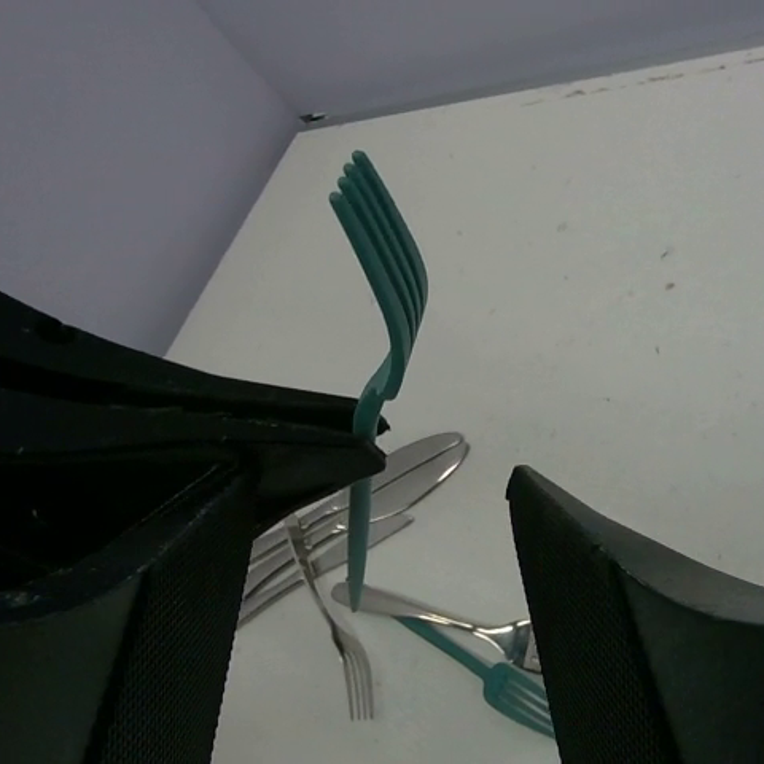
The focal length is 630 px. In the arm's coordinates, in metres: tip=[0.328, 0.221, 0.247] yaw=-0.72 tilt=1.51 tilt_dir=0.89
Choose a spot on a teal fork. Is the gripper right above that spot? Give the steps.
Teal fork: pixel (371, 222)
Spot straight below the gripper: (384, 467)
Error right in the picture ~ 0.031 m, after correcting for the viewing angle (in raw pixels, the point is left of the landing spot)
Error up in the picture ~ 0.019 m
Picture right, in the arm's axes = (cos(yaw), sin(yaw)) = (cos(-0.72), sin(-0.72)) = (0.752, -0.659)
Picture up, in the arm's axes = (-sin(yaw), cos(yaw)) = (0.659, 0.752)
Move = error right * picture right + error up * picture up = 0.031 * (0.752, -0.659) + 0.019 * (0.659, 0.752) = (0.036, -0.006) m
Goal = tip + move = (0.328, 0.221) + (0.036, -0.006) = (0.364, 0.215) m
Distance to move = sqrt(0.036**2 + (-0.006)**2) = 0.036 m
Lined up (within 0.02 m)? 0.036 >= 0.02, so no
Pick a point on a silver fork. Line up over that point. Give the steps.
Silver fork: pixel (354, 659)
Spot straight below the gripper: (384, 467)
Error right in the picture ~ -0.193 m
Error up in the picture ~ 0.023 m, after correcting for the viewing angle (in raw pixels, the point is below the landing spot)
Picture right, in the arm's axes = (cos(yaw), sin(yaw)) = (cos(-0.72), sin(-0.72)) = (0.752, -0.659)
Picture up, in the arm's axes = (-sin(yaw), cos(yaw)) = (0.659, 0.752)
Move = error right * picture right + error up * picture up = -0.193 * (0.752, -0.659) + 0.023 * (0.659, 0.752) = (-0.130, 0.144) m
Goal = tip + move = (0.328, 0.221) + (-0.130, 0.144) = (0.198, 0.365) m
Distance to move = sqrt((-0.130)**2 + 0.144**2) = 0.194 m
Lined up before the move (within 0.02 m)? 0.194 >= 0.02, so no
